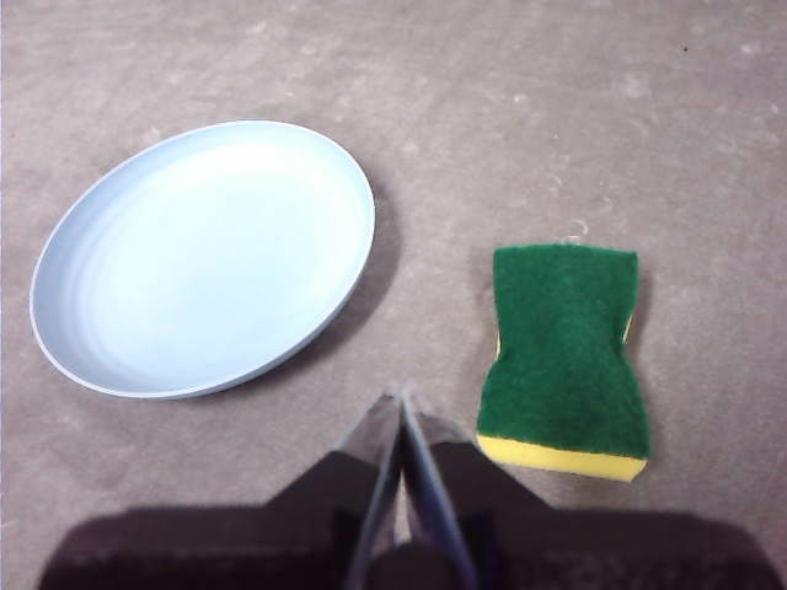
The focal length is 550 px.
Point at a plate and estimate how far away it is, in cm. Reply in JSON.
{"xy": [212, 255], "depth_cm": 33.3}
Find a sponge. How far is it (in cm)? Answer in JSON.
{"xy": [561, 402], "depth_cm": 22.8}
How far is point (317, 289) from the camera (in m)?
0.307
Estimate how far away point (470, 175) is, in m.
0.351
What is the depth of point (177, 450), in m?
0.275
